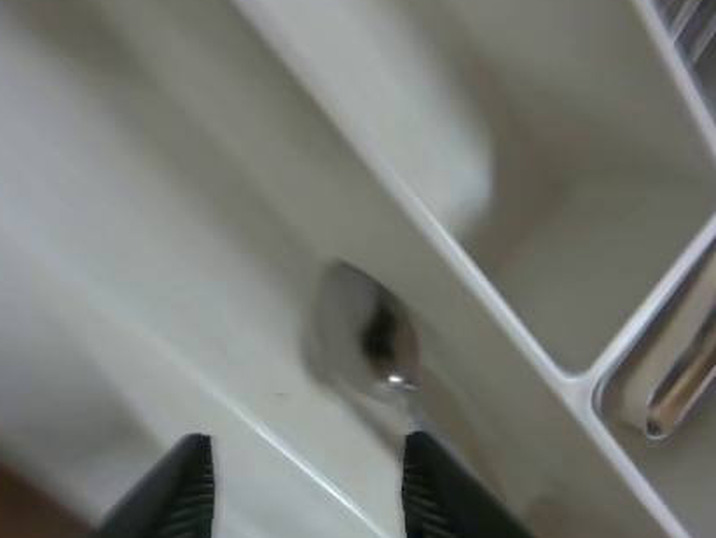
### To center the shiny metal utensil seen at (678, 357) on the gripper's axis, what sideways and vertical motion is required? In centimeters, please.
You'd move 13.8 centimeters right and 5.3 centimeters down.

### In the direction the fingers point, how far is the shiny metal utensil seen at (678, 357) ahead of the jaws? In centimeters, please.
About 10.4 centimeters, forward only.

